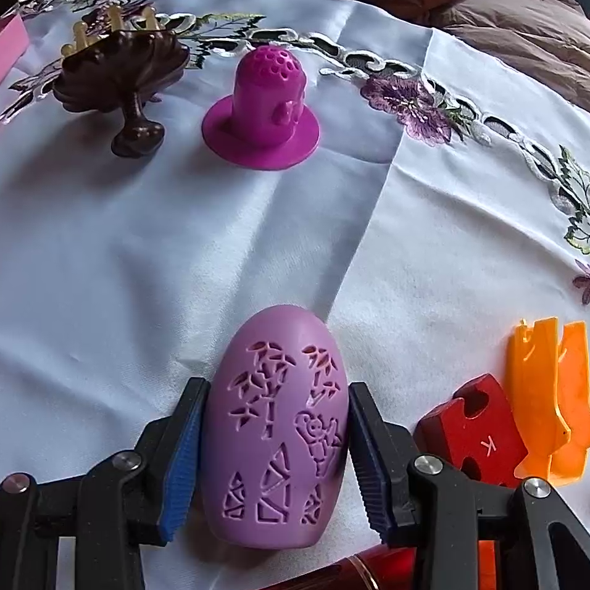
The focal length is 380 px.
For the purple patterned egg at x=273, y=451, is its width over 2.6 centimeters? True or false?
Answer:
true
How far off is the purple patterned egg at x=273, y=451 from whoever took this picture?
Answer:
It's roughly 93 millimeters from the lens.
